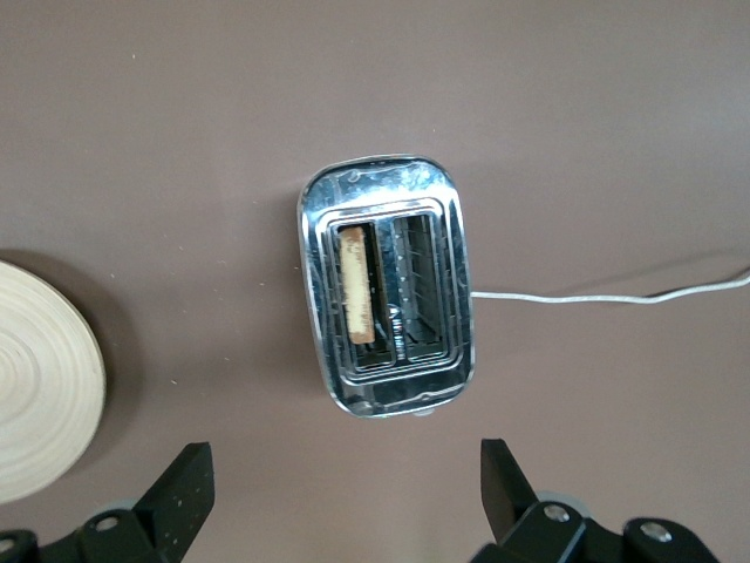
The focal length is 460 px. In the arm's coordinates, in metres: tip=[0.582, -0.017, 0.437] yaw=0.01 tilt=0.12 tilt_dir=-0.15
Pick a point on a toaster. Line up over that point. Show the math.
Toaster: at (387, 286)
Where the gripper would land: (330, 311)
Offset right in the picture ~ 0.053 m
Offset up in the picture ~ 0.021 m
Picture right, in the arm's axes = (cos(yaw), sin(yaw)) = (cos(0.01), sin(0.01)) = (1.000, 0.010)
Picture up, in the arm's axes = (-sin(yaw), cos(yaw)) = (-0.010, 1.000)
Move = offset right * picture right + offset up * picture up = 0.053 * (1.000, 0.010) + 0.021 * (-0.010, 1.000) = (0.053, 0.022) m
New position = tip + move = (0.582, -0.017) + (0.053, 0.022) = (0.635, 0.005) m
Length of the move = sqrt(0.053**2 + 0.022**2) = 0.057 m
Lined up before the move (within 0.02 m)? 0.057 >= 0.02, so no
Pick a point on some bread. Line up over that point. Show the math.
Bread: at (355, 300)
Where the gripper would land: (330, 311)
Offset right in the picture ~ 0.024 m
Offset up in the picture ~ 0.008 m
Picture right, in the arm's axes = (cos(yaw), sin(yaw)) = (cos(0.01), sin(0.01)) = (1.000, 0.010)
Picture up, in the arm's axes = (-sin(yaw), cos(yaw)) = (-0.010, 1.000)
Move = offset right * picture right + offset up * picture up = 0.024 * (1.000, 0.010) + 0.008 * (-0.010, 1.000) = (0.024, 0.008) m
New position = tip + move = (0.582, -0.017) + (0.024, 0.008) = (0.606, -0.009) m
Length of the move = sqrt(0.024**2 + 0.008**2) = 0.025 m
Lined up before the move (within 0.02 m)? 0.025 >= 0.02, so no
